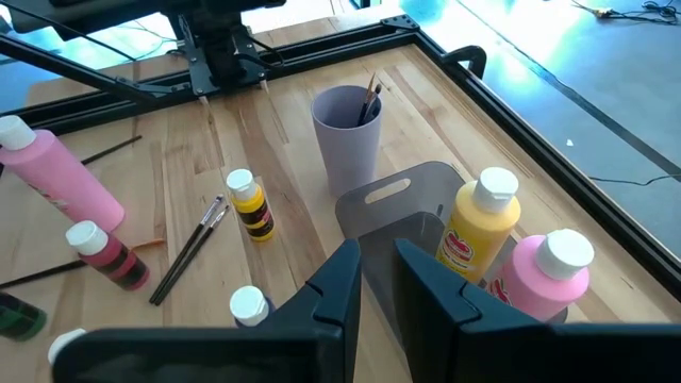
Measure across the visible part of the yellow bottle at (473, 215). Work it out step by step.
Actual size ≈ 4.5 cm
Opposite edges: (455, 205), (506, 236)
Size in pixels = sqrt((506 - 455)^2 + (236 - 205)^2) = 60 px
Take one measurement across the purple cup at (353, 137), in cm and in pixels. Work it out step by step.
Actual size ≈ 6.5 cm
Opposite edges: (319, 146), (378, 131)
Size in pixels = sqrt((378 - 319)^2 + (146 - 131)^2) = 61 px
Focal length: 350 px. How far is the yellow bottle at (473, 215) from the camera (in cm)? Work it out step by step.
Depth = focal length * actual size / size in pixels = 350 * 4.5 / 60 = 26.2 cm
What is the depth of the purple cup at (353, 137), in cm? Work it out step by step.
Depth = focal length * actual size / size in pixels = 350 * 6.5 / 61 = 37.3 cm
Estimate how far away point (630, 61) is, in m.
2.057
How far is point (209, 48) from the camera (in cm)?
55.2
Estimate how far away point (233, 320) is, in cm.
35.6
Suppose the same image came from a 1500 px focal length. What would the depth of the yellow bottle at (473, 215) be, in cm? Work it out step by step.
Depth = focal length * actual size / size in pixels = 1500 * 4.5 / 60 = 112.5 cm
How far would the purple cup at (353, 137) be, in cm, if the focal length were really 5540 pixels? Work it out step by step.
Depth = focal length * actual size / size in pixels = 5540 * 6.5 / 61 = 590.3 cm
